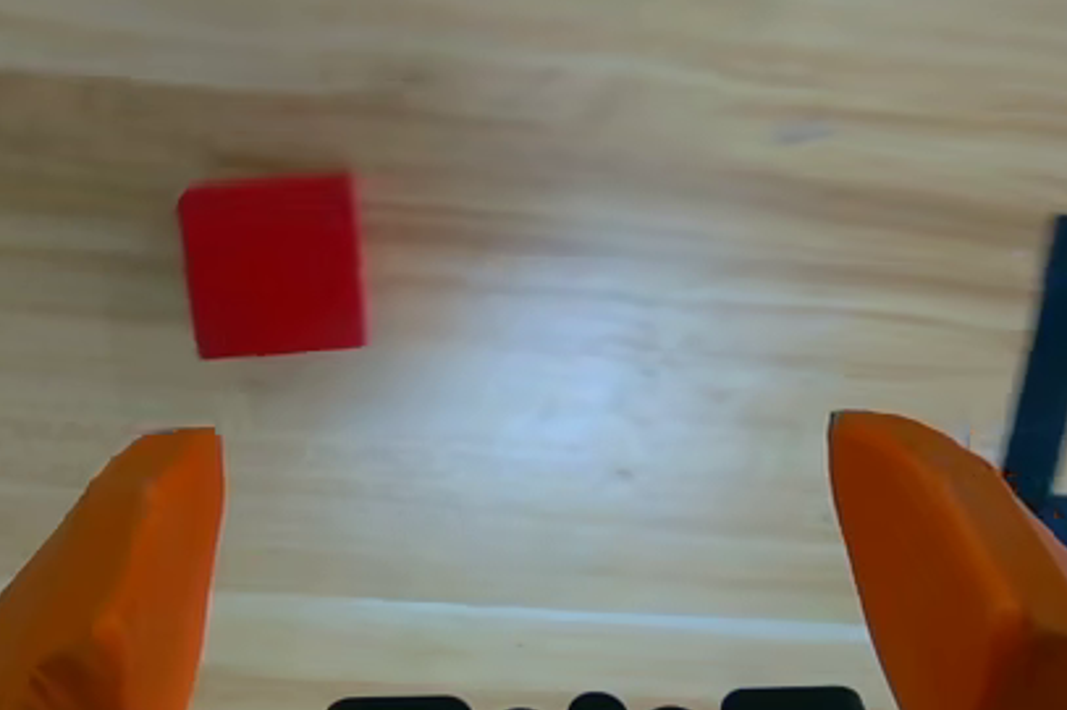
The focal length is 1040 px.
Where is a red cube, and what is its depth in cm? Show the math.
Position in the image: (271, 247)
Edge pixels: (264, 178), (279, 353)
Span in the image = √((279 - 264)² + (353 - 178)²) = 176 px
True span ≈ 4.1 cm
Distance from the camera = focal length × true span / span in the image = 1040 × 4.1 / 176 = 24.2 cm
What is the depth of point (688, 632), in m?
0.315
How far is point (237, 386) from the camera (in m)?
0.285
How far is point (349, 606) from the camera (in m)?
0.304
